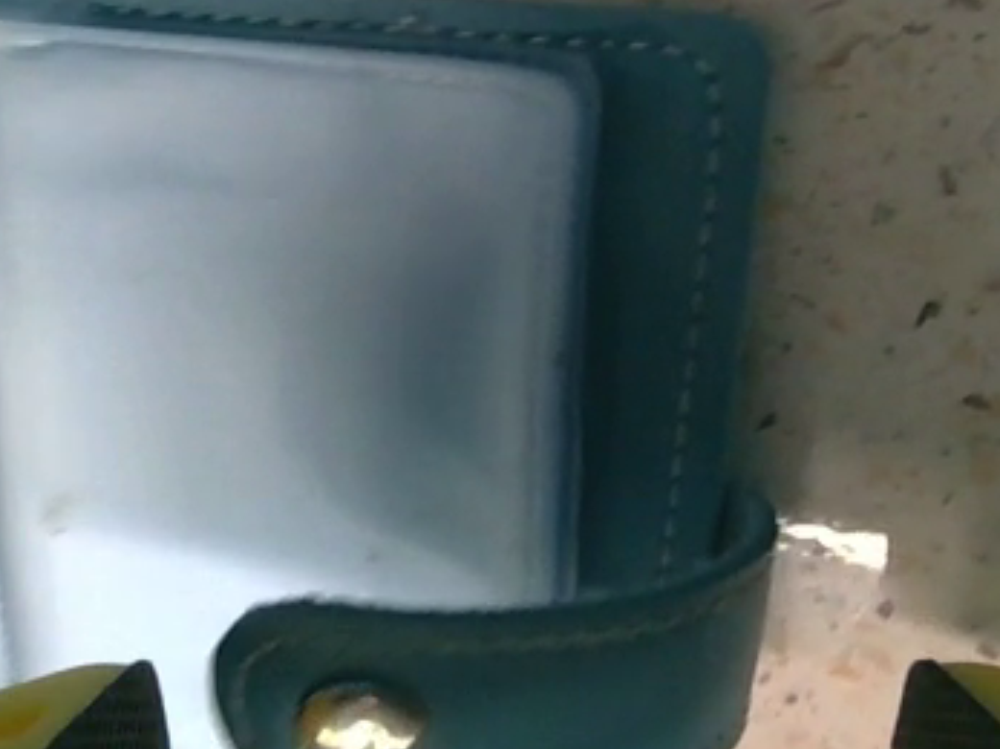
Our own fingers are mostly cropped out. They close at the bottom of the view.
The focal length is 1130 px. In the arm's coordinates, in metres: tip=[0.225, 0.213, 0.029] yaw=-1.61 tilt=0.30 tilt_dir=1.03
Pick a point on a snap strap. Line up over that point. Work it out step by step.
Snap strap: at (540, 681)
Spot straight below the gripper: (531, 721)
Error right in the picture ~ 0.002 m
Error up in the picture ~ 0.008 m
Picture right, in the arm's axes = (cos(yaw), sin(yaw)) = (cos(-1.61), sin(-1.61)) = (-0.039, -0.999)
Picture up, in the arm's axes = (-sin(yaw), cos(yaw)) = (0.999, -0.039)
Move = error right * picture right + error up * picture up = 0.002 * (-0.039, -0.999) + 0.008 * (0.999, -0.039) = (0.008, -0.002) m
Goal = tip + move = (0.225, 0.213) + (0.008, -0.002) = (0.233, 0.211) m
Distance to move = sqrt(0.008**2 + (-0.002)**2) = 0.008 m
Lined up already (within 0.02 m)? 0.008 < 0.02, so yes
